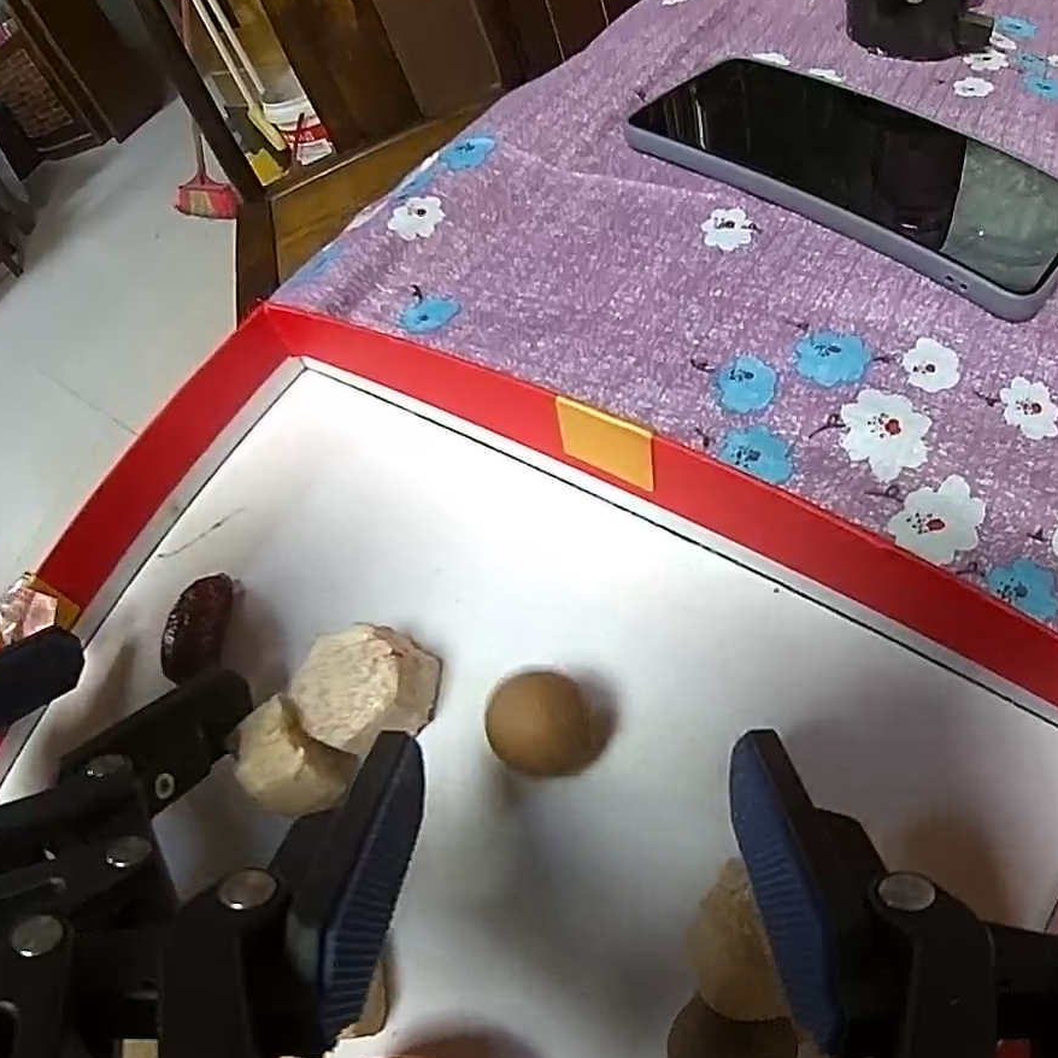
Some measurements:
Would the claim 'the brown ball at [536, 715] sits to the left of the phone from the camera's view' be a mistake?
no
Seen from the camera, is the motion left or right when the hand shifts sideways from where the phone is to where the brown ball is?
left
